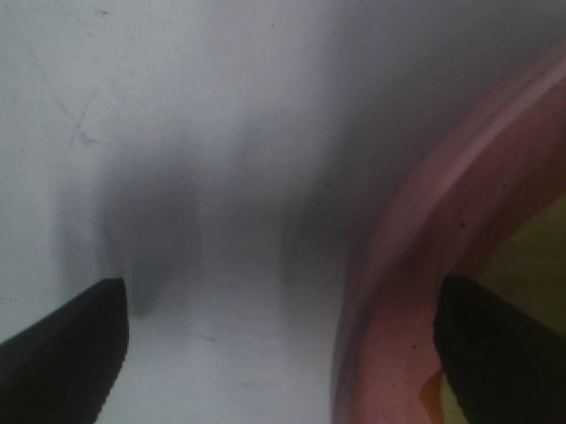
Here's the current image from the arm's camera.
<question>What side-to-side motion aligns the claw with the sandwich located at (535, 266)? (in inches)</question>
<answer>right by 2.7</answer>
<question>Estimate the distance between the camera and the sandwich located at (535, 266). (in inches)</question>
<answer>4.7</answer>
